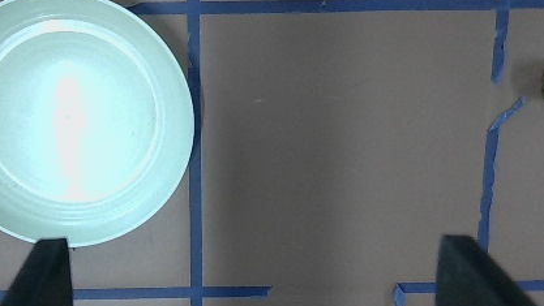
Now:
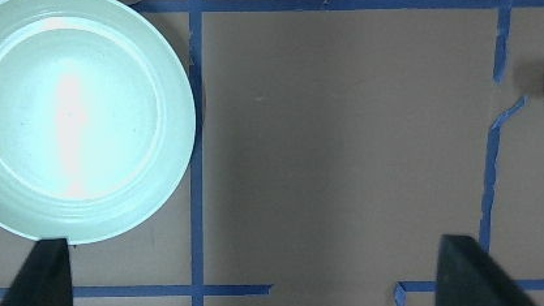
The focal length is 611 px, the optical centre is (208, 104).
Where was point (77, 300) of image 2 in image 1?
[77, 302]
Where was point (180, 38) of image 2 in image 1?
[179, 40]
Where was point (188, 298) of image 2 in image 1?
[187, 300]
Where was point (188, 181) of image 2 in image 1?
[187, 183]
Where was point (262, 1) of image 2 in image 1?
[261, 4]
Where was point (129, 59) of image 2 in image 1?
[128, 61]
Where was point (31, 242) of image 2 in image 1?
[30, 244]
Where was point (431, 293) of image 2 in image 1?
[430, 294]
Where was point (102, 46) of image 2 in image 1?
[100, 48]
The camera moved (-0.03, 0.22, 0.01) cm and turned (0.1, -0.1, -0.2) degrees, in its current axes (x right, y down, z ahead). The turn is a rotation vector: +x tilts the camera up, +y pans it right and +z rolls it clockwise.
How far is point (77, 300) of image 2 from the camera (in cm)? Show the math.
Same point in image 1: (77, 302)
Lens distortion: small
Without the rotation = (77, 302) rotated by (-0.1, 0.1, 0.2) degrees = (77, 303)
Disparity in y = 303 − 300 = 3 px, too small to triangulate
Depth by eye ≈ 51.4 cm
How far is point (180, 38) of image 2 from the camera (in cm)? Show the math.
Same point in image 1: (179, 40)
Lens distortion: small
Without the rotation = (179, 40) rotated by (-0.1, 0.1, 0.2) degrees = (180, 41)
Disparity in y = 41 − 38 = 3 px, too small to triangulate
Depth by eye ≈ 47.1 cm
